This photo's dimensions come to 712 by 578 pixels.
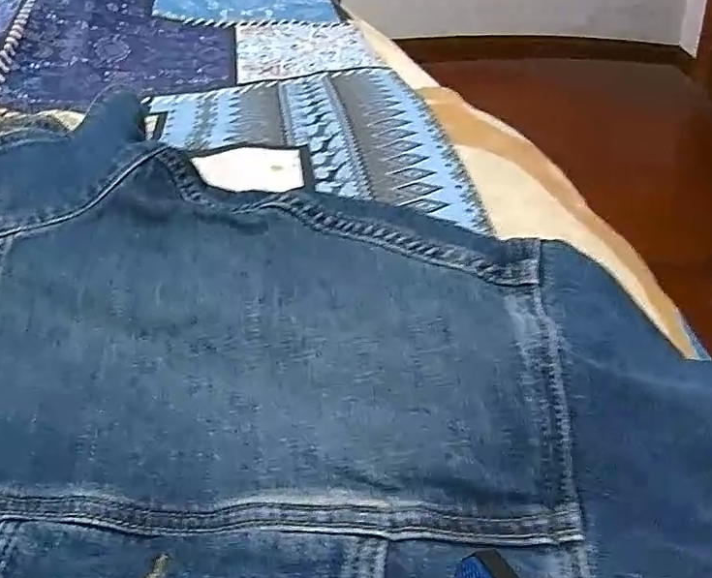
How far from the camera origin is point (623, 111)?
151.1 centimetres

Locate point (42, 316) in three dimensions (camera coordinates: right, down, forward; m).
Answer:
(-0.132, 0.009, 0.229)

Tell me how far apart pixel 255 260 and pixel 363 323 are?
0.195 feet

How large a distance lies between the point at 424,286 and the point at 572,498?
99 millimetres

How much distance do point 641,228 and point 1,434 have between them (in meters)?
1.226

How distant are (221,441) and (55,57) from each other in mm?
414

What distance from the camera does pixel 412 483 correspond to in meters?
0.180

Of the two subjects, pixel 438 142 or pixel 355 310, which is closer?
pixel 355 310

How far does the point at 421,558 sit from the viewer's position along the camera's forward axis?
162mm

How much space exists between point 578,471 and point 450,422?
4.6 cm

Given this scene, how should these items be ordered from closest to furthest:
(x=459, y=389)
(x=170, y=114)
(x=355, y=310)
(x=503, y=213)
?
(x=459, y=389) → (x=355, y=310) → (x=503, y=213) → (x=170, y=114)

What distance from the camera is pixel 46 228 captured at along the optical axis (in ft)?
0.857

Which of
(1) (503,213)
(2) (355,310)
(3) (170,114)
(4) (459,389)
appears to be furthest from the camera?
(3) (170,114)

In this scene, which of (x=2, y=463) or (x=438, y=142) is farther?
(x=438, y=142)

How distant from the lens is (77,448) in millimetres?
185

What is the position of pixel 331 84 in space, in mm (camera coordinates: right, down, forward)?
(-11, -148, 418)

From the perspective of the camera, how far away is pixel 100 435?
190 mm

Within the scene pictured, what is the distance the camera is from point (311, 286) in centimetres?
23.9

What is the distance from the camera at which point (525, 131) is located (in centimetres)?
137.7

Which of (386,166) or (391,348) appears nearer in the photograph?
(391,348)

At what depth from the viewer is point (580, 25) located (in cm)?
167.2

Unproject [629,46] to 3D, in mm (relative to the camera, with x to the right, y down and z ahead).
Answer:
(950, -820, 1739)

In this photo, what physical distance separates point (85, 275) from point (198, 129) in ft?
0.562
